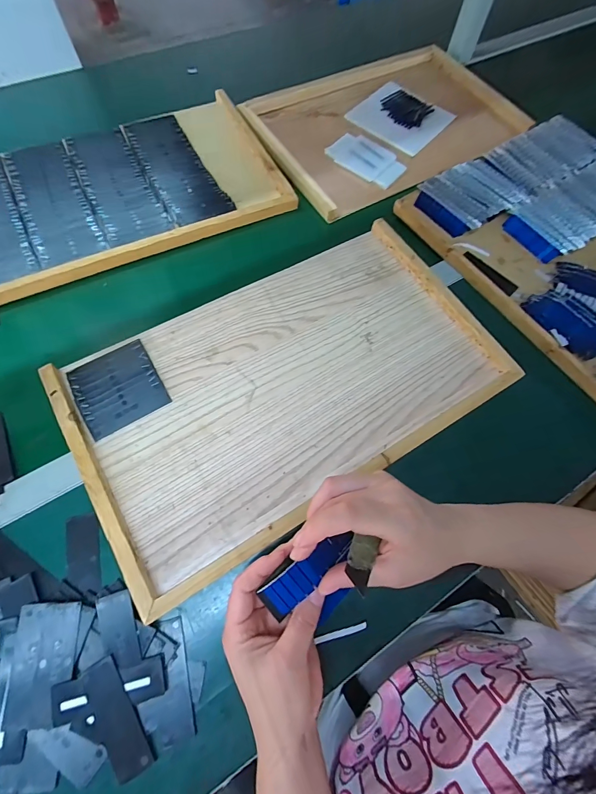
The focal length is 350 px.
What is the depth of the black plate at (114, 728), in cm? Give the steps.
Opposite edges: (88, 669), (137, 776)
Real size ≈ 10.2 cm
Apparent size = √((137 - 88)² + (776 - 669)²) = 118 px
Depth = focal length · real size / apparent size = 350 · 10.2 / 118 = 30.3 cm
